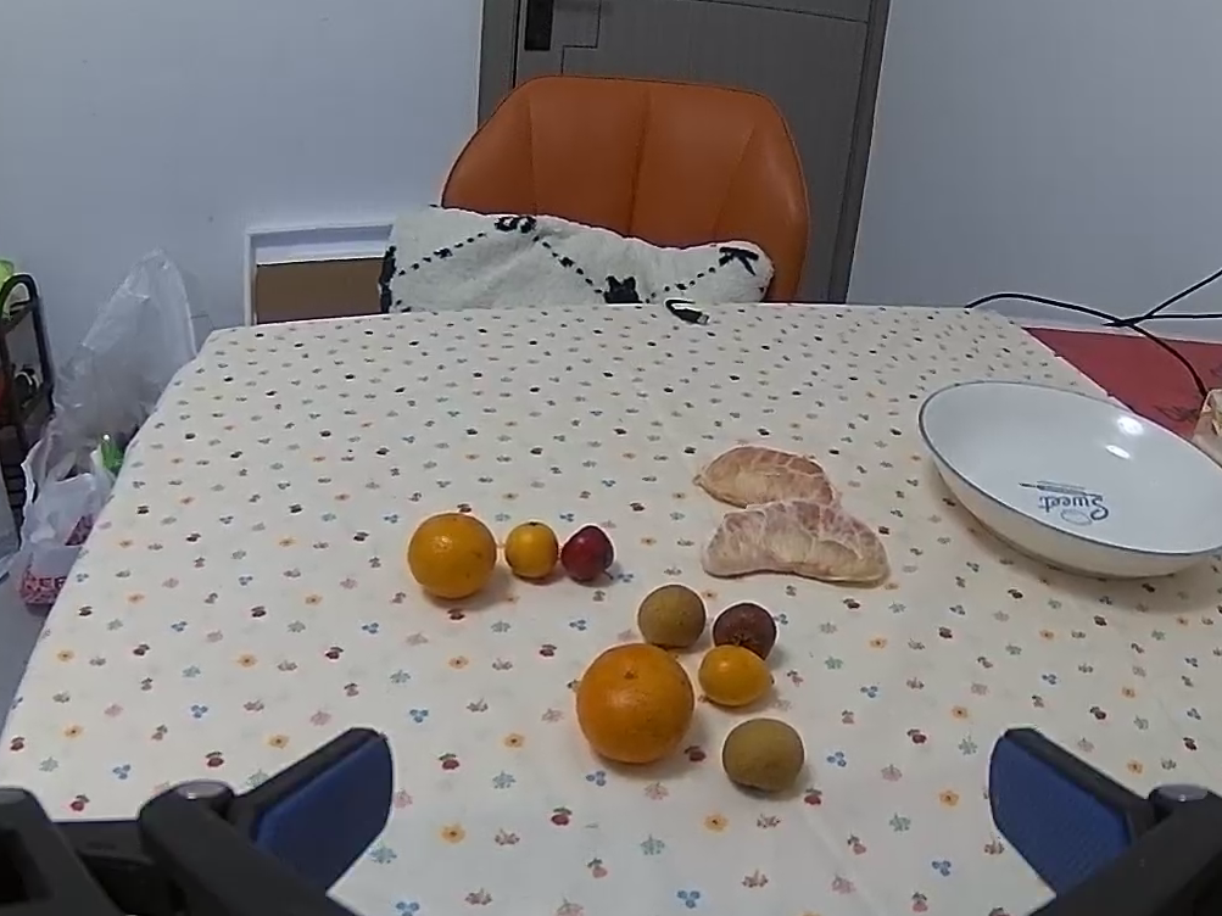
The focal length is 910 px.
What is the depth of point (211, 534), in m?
0.411
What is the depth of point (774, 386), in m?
0.631
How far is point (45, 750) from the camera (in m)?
0.276
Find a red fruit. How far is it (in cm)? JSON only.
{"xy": [586, 551], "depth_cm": 40.5}
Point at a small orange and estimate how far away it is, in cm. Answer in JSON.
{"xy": [634, 694], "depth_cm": 30.6}
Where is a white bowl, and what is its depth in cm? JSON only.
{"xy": [1073, 480], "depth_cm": 54.1}
